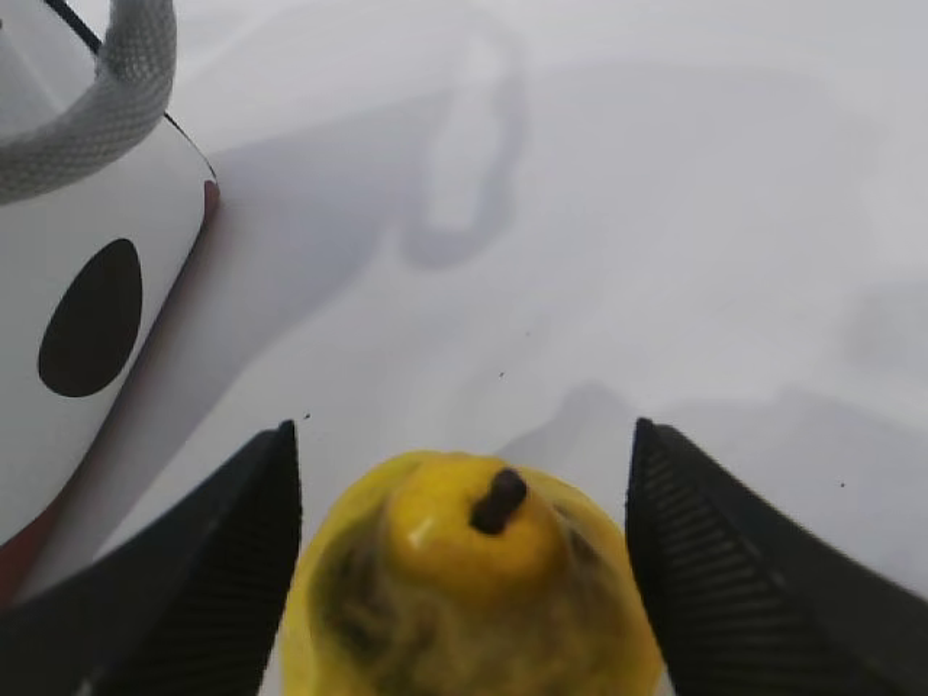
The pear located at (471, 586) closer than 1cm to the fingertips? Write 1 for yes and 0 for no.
0
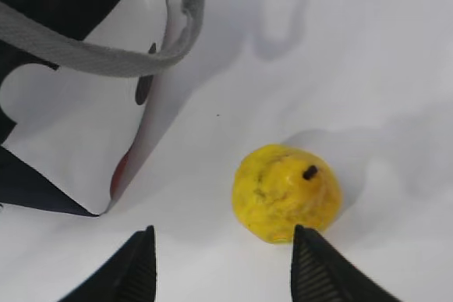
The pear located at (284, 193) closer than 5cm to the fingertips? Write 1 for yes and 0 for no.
0
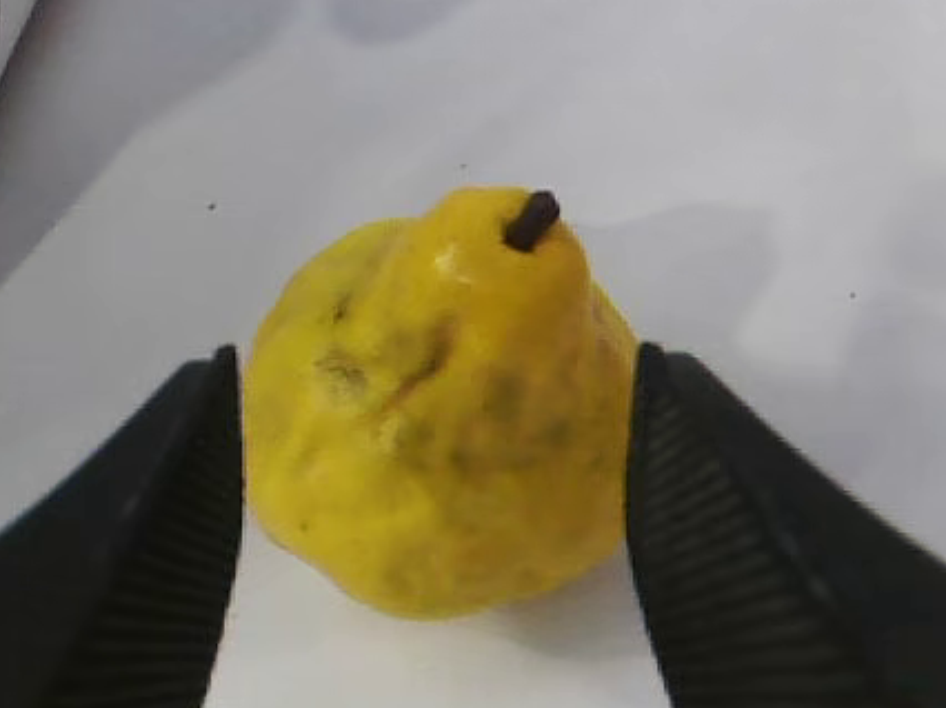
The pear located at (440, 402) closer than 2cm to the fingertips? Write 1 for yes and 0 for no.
0
